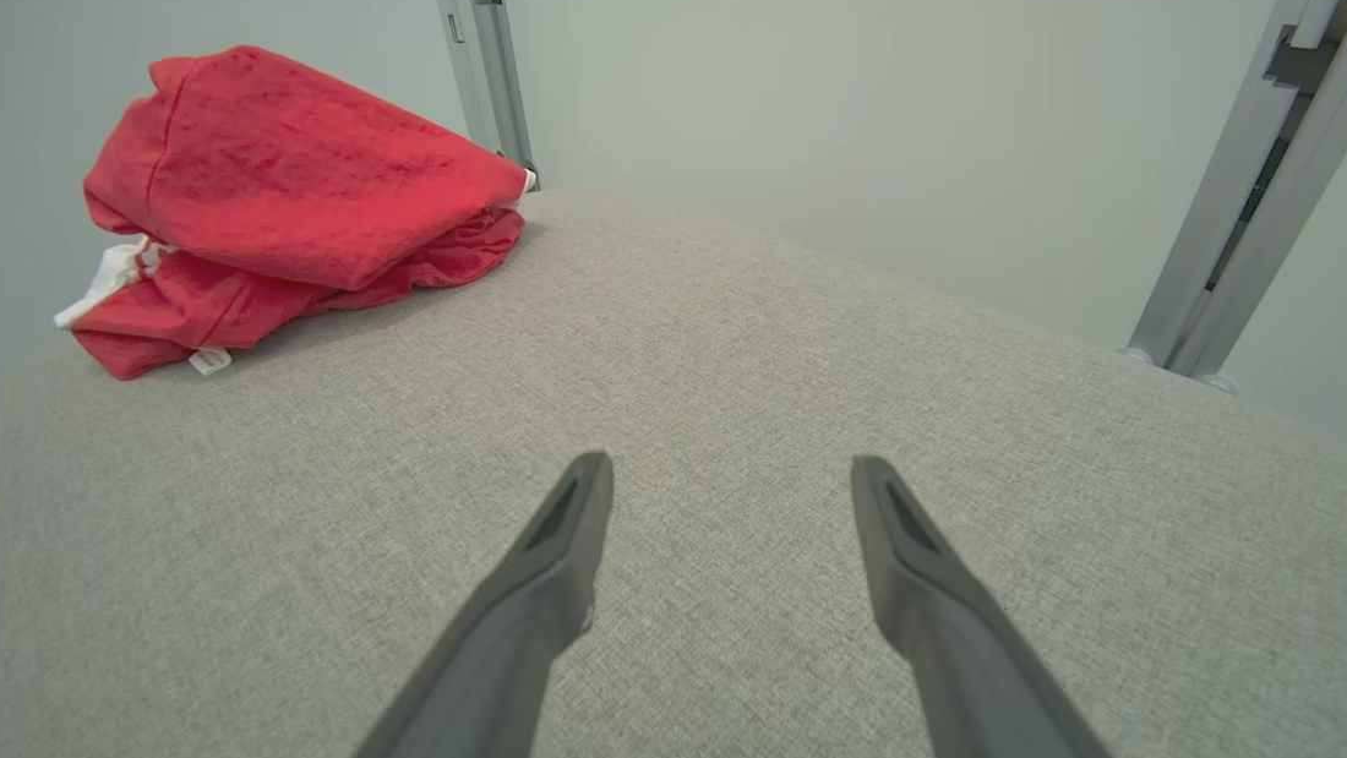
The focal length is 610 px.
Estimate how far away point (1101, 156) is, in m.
0.499
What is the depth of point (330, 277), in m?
0.301
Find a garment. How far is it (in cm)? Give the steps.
Location: (315, 205)
Endpoints: (239, 47), (310, 313)
Apparent span = √((310 − 239)² + (313 − 47)²) = 275 px
Physical span ≈ 13.0 cm
Distance from the camera = focal length × physical span / apparent span = 610 × 13.0 / 275 = 28.8 cm
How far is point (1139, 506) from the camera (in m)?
0.207
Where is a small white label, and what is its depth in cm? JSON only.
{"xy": [212, 358], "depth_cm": 30.6}
